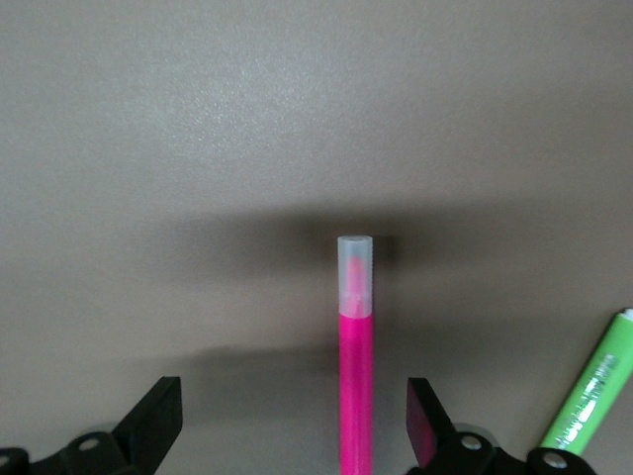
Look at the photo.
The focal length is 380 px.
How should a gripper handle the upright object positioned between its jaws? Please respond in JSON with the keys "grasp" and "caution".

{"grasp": "Close the jaws evenly on the sides of the barrel", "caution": "Use moderate force and avoid pulling on the cap"}

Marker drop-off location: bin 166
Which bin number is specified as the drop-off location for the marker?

Bin 166

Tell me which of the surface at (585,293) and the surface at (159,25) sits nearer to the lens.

the surface at (159,25)

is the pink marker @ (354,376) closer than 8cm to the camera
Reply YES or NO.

NO

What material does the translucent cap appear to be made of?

Translucent plastic

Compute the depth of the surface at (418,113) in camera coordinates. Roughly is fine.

16cm

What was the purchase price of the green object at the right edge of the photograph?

The purchase price cannot be determined from the photograph.

